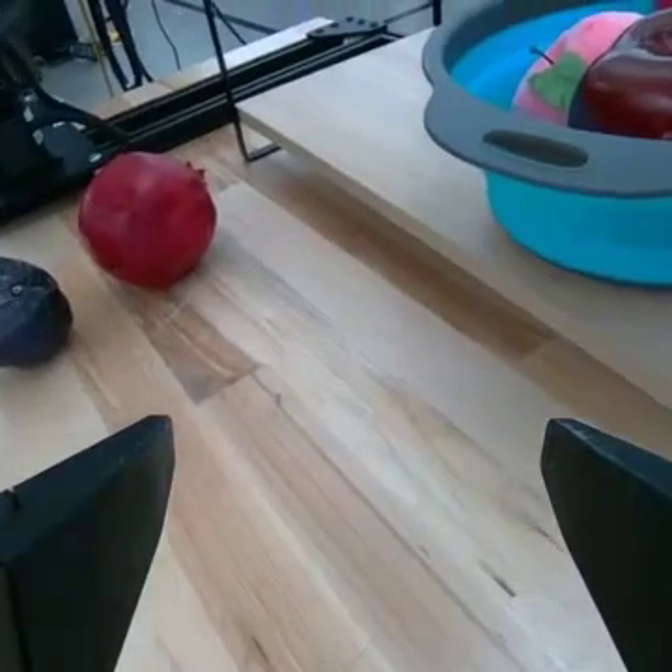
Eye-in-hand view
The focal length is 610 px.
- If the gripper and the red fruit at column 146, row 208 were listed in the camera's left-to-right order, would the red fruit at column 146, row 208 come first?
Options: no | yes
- yes
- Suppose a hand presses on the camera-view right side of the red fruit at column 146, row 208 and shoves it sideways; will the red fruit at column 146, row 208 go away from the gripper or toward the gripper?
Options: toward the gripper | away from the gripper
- away from the gripper
